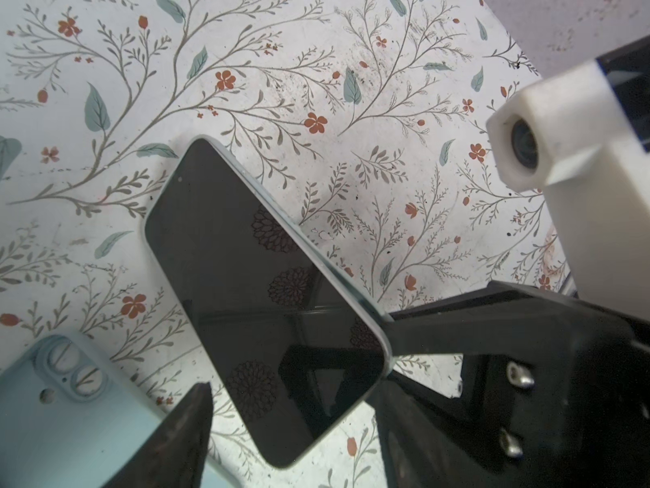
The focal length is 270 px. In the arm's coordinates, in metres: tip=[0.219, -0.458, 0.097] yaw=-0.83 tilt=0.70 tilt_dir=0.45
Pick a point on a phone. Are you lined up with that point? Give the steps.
Phone: pixel (285, 322)
Where the gripper would land, going straight down: (275, 378)
Gap right in the picture ≈ 0.003 m
Gap up in the picture ≈ 0.023 m
Picture right, in the arm's axes = (cos(yaw), sin(yaw)) = (cos(-0.83), sin(-0.83)) = (0.675, -0.738)
Picture up, in the arm's axes = (-sin(yaw), cos(yaw)) = (0.738, 0.675)
Move = gap right * picture right + gap up * picture up = 0.003 * (0.675, -0.738) + 0.023 * (0.738, 0.675) = (0.019, 0.013) m
Goal = tip + move = (0.219, -0.458) + (0.019, 0.013) = (0.238, -0.445) m
Distance to move = sqrt(0.019^2 + 0.013^2) = 0.023 m
Lined up (within 0.02 m)? 0.023 >= 0.02, so no
